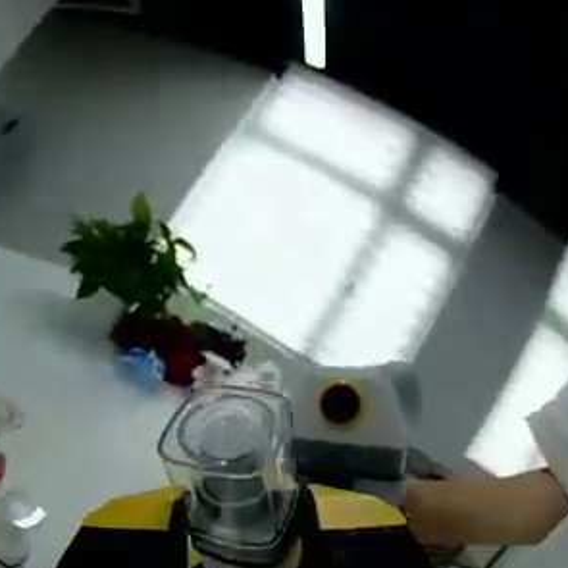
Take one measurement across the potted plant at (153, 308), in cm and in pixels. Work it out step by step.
Actual size ≈ 47.1 cm
Edges: (109, 221), (189, 377)
Size in pixels = √((189 − 109)² + (377 − 221)²) = 175 px
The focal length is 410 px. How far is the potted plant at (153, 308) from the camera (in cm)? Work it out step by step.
Depth = focal length × actual size ÷ size in pixels = 410 × 47.1 ÷ 175 = 110.3 cm
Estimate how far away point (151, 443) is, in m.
0.66
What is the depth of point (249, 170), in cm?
241.6
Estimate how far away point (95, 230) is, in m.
1.05
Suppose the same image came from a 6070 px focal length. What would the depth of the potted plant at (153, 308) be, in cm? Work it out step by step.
Depth = focal length × actual size ÷ size in pixels = 6070 × 47.1 ÷ 175 = 1633.7 cm
